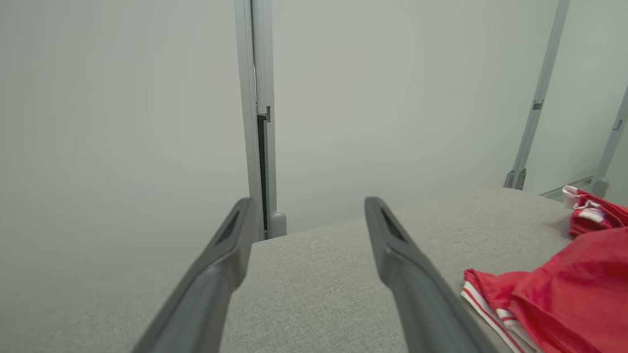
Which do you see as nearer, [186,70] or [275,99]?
[186,70]

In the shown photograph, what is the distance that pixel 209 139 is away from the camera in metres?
0.586

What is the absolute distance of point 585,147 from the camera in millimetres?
1239

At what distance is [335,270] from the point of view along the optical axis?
0.301m

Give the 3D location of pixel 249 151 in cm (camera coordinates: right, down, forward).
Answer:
(-14.5, -5.8, 63.4)

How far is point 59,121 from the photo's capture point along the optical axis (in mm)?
468

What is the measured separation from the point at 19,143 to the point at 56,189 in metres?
0.095

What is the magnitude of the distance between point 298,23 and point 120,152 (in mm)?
438

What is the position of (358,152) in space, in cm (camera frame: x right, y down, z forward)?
(12.5, -6.7, 75.4)

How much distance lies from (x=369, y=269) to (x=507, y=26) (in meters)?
0.947

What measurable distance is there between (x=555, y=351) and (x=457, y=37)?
2.666 ft

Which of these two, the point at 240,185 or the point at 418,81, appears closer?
the point at 240,185

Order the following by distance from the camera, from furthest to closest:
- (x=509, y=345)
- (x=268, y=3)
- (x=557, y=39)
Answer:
1. (x=557, y=39)
2. (x=268, y=3)
3. (x=509, y=345)

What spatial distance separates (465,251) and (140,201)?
59.5cm

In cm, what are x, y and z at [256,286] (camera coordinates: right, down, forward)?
(-5.9, 11.5, 28.1)

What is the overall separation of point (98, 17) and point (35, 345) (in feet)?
1.597

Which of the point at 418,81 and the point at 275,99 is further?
the point at 418,81

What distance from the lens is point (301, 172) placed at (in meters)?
0.700

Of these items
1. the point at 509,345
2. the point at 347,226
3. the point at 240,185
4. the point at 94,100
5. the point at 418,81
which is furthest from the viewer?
the point at 418,81

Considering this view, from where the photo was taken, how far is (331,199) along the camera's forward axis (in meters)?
0.766

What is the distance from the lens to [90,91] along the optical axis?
0.475 m

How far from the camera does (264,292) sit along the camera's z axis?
27.0 centimetres

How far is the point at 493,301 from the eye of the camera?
236 mm
